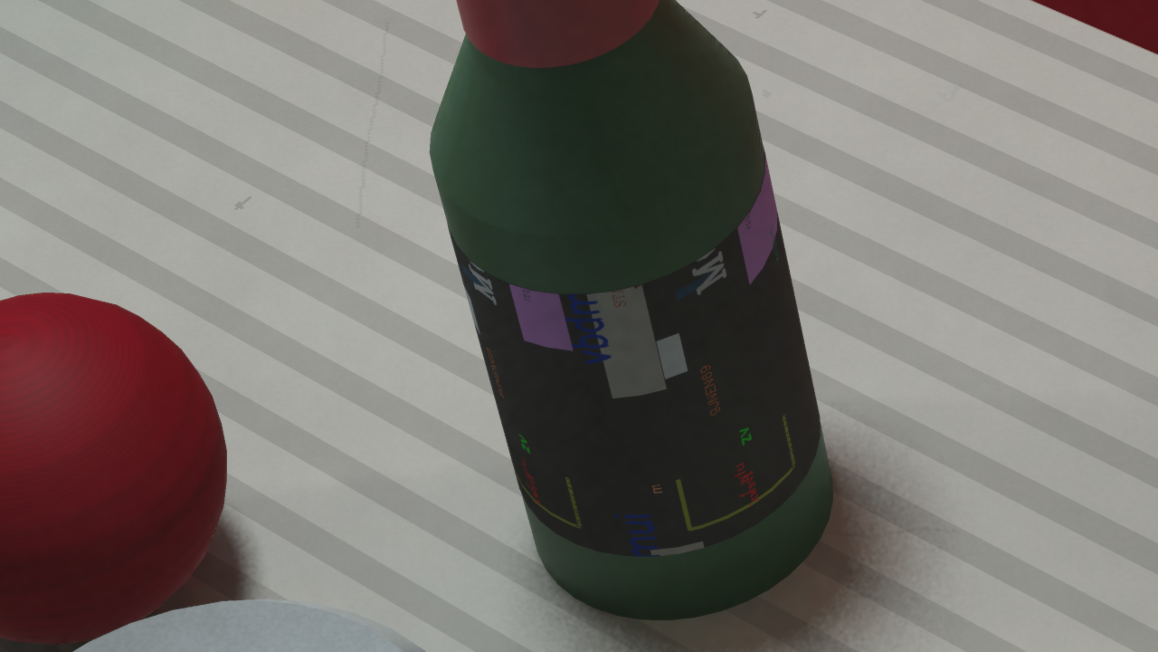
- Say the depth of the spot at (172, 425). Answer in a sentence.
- The spot at (172, 425) sits about 72.8 centimeters away.
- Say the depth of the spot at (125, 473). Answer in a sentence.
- The spot at (125, 473) sits about 72.0 centimeters away.
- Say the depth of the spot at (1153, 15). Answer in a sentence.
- The spot at (1153, 15) sits about 104.2 centimeters away.
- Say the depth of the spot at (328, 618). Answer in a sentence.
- The spot at (328, 618) sits about 70.0 centimeters away.
